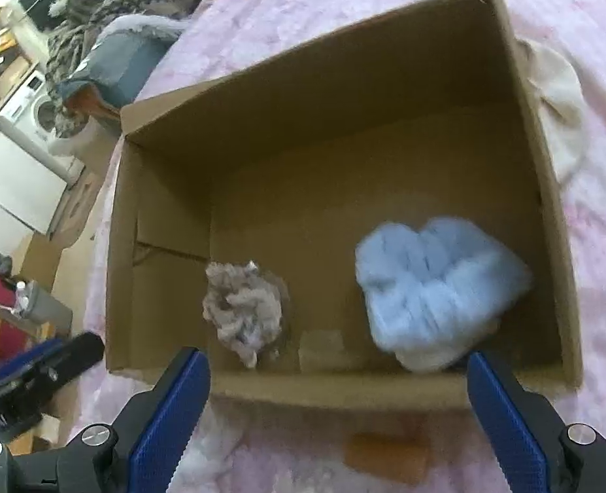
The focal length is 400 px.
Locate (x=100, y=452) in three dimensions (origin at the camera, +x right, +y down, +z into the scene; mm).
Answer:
(-44, 43, 70)

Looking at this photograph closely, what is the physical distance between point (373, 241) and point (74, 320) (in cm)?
174.1

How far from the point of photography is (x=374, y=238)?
238 mm

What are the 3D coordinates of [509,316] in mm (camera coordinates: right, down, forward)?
(118, 41, 207)

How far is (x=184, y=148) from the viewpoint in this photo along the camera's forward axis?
31.6 cm

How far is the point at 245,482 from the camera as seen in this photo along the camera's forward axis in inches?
9.76

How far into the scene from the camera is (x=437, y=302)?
0.627ft

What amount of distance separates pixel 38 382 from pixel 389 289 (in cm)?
18.7

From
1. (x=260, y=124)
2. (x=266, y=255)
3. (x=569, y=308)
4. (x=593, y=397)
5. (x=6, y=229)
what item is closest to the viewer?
(x=569, y=308)

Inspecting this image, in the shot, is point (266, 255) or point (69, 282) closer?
point (266, 255)

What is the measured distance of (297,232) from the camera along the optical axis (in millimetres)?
308

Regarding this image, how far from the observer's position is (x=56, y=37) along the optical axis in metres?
0.937

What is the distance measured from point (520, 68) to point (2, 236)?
2.741 m

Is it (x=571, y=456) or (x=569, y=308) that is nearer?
(x=571, y=456)

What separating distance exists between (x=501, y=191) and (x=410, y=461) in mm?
171

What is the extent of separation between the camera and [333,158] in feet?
0.996

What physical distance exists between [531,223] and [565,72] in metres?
0.146

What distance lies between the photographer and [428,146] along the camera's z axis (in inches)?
10.34

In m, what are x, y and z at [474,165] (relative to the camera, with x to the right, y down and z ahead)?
(0.111, -0.053, 0.241)

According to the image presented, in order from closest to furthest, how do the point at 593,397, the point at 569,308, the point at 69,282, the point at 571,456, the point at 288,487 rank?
the point at 571,456 → the point at 569,308 → the point at 593,397 → the point at 288,487 → the point at 69,282

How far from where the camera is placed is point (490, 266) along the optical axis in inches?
7.19

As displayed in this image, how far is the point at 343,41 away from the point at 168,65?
0.510m

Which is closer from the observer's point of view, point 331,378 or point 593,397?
point 593,397
